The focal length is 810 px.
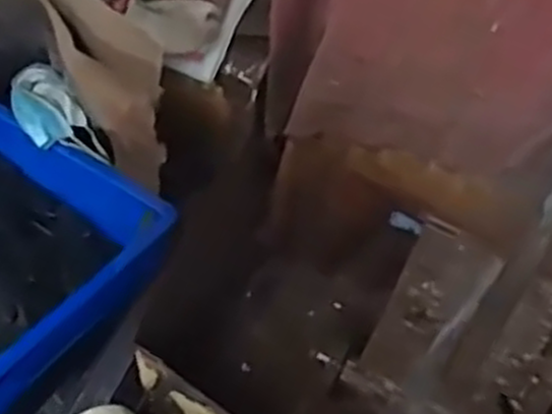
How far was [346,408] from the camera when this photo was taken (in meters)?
0.723

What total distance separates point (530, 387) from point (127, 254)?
36.1 cm

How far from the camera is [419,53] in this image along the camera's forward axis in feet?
1.890

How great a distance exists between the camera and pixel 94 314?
2.377ft

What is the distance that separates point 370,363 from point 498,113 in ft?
0.870

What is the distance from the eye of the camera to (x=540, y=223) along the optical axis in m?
0.571

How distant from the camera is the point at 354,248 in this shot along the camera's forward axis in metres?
0.831

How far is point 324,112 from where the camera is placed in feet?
2.029

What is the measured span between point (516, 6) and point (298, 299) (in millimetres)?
390

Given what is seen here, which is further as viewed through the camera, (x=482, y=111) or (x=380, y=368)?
(x=380, y=368)

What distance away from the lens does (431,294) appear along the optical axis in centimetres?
68.0

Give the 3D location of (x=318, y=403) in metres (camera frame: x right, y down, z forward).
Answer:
(0.037, 0.174, 0.723)

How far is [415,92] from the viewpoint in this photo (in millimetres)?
587

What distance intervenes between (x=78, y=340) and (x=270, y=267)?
20.9 centimetres

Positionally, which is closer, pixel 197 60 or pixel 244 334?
pixel 197 60

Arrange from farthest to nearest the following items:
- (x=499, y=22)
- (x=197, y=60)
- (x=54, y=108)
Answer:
(x=54, y=108) > (x=197, y=60) > (x=499, y=22)

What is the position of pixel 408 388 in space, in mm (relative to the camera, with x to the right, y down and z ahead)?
(115, 160, 726)

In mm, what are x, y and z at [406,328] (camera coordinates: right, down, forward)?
(110, 103, 702)

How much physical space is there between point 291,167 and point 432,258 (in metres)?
0.137

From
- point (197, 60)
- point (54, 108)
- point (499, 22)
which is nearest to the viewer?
point (499, 22)

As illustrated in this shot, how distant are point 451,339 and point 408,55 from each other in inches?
9.64

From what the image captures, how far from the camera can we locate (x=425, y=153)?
23.89 inches
